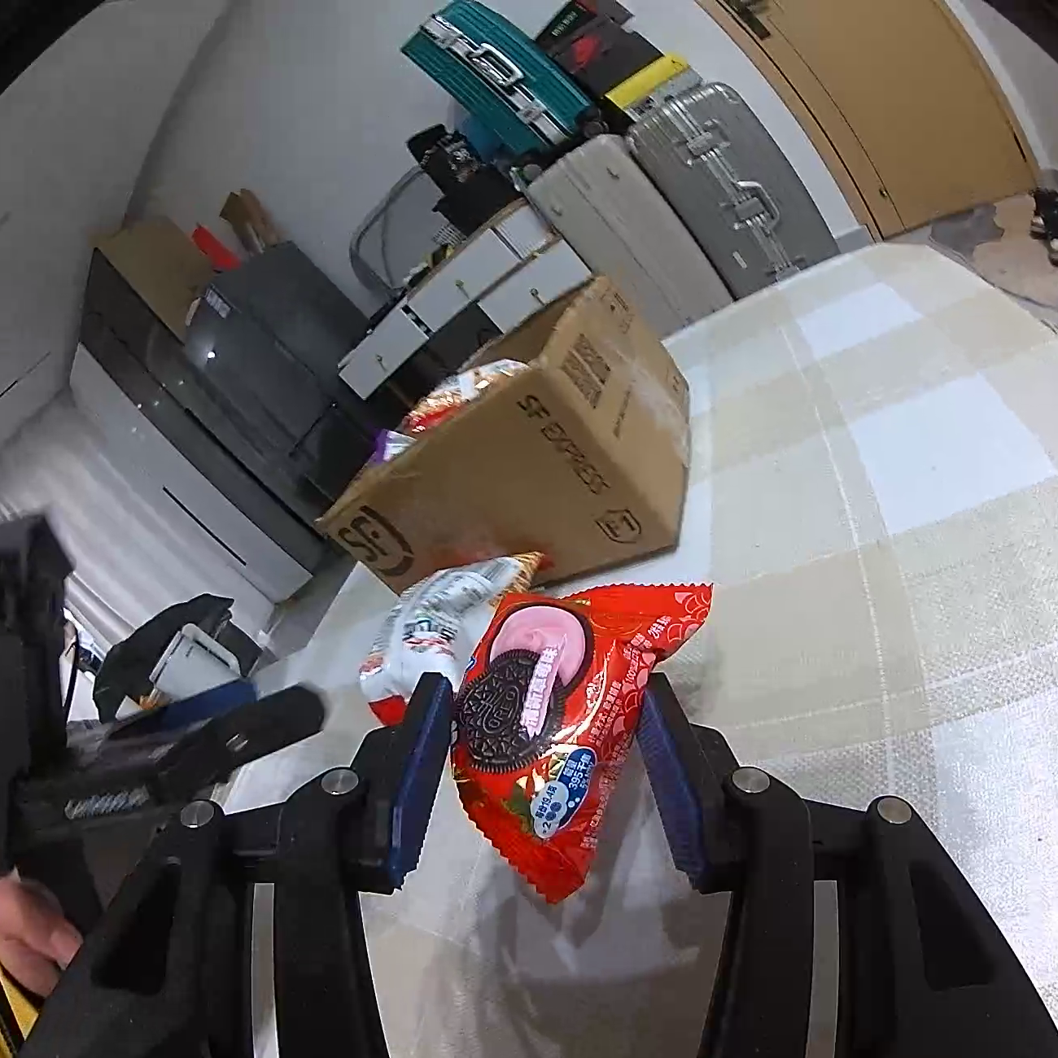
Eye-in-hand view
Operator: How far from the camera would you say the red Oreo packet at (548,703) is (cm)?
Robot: 11.6 centimetres or so.
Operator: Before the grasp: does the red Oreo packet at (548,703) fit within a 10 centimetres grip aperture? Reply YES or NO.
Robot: YES
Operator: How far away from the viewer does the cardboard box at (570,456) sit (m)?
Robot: About 0.215 metres from the camera.
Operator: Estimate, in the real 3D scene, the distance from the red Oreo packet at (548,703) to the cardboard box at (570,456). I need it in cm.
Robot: approx 12.8 centimetres
